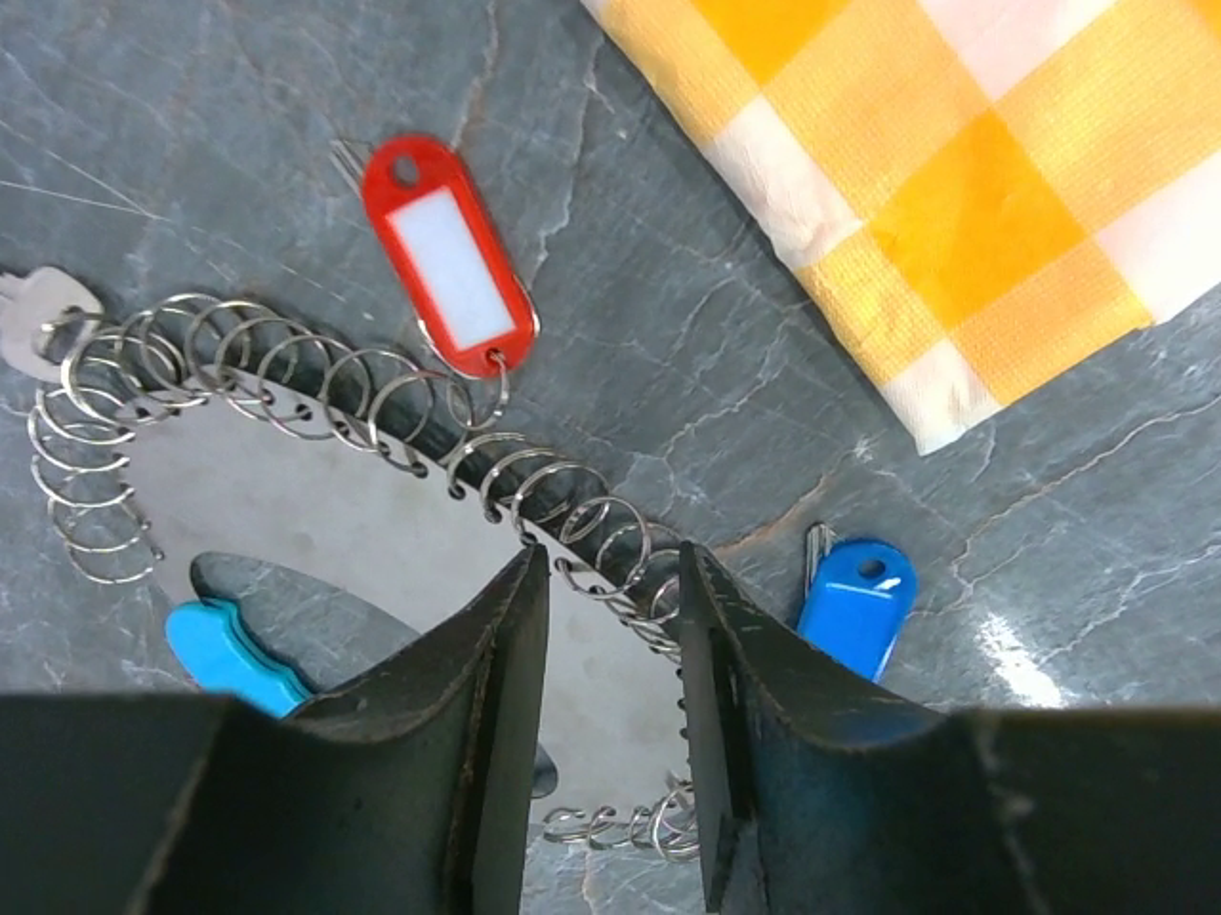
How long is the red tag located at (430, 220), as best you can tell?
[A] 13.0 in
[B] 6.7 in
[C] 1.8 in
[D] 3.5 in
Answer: [C] 1.8 in
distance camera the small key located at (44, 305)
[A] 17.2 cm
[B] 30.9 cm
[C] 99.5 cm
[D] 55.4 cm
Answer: [A] 17.2 cm
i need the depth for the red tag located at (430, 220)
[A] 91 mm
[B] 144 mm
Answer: [B] 144 mm
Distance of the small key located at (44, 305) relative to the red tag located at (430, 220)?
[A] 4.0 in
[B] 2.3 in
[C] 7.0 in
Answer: [A] 4.0 in
